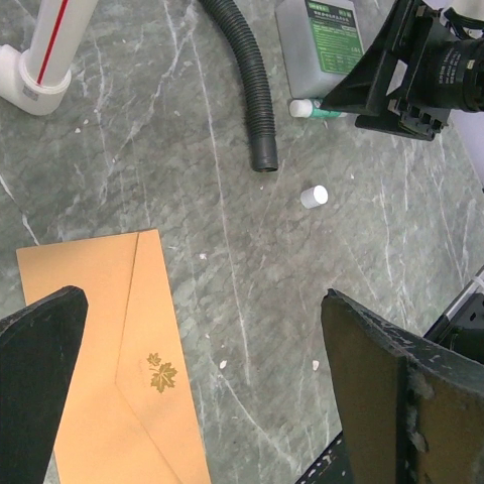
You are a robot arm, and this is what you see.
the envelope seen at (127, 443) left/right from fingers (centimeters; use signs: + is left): +6.3
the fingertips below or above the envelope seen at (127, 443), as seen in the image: above
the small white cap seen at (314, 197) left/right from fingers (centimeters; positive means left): -9.9
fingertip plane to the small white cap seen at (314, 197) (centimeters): 23.6
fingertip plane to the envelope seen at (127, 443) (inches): 0.3
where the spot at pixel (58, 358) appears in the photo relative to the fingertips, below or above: below
